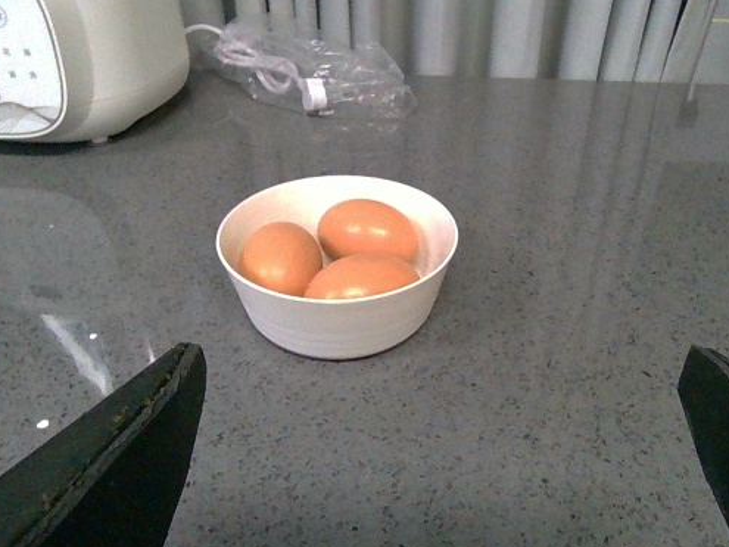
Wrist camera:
how far r the fingers from the round white bowl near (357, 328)
Use mm. Digits only. 162
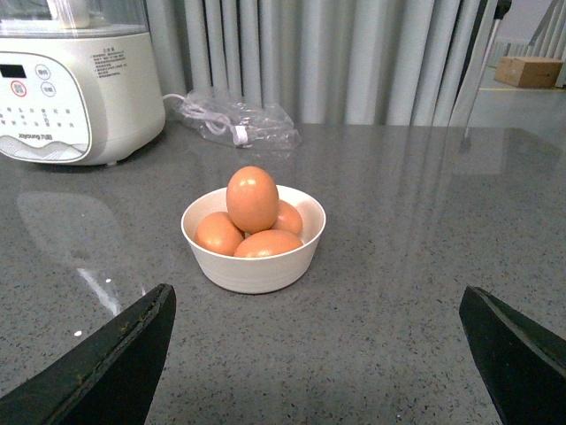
how far r the fingers from the round white bowl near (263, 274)
Use mm. Digits only. 163
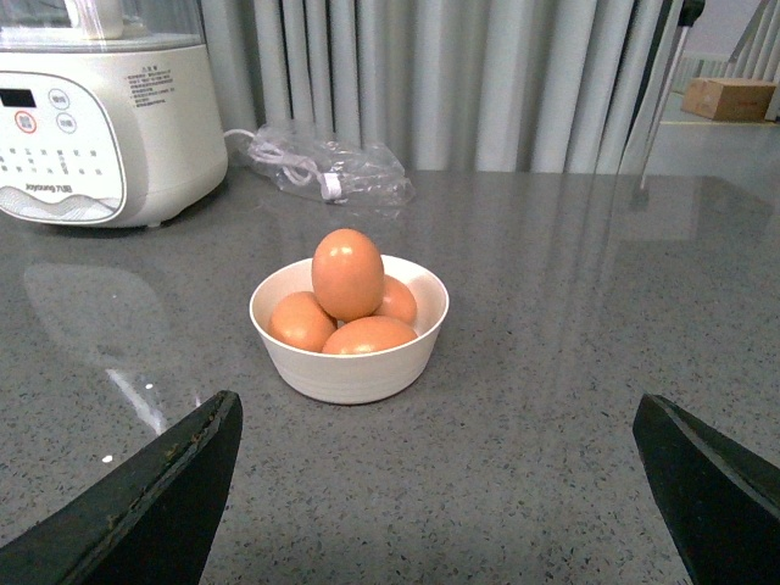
how far r the fingers from the round white bowl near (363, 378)
Use mm. Digits only. 163
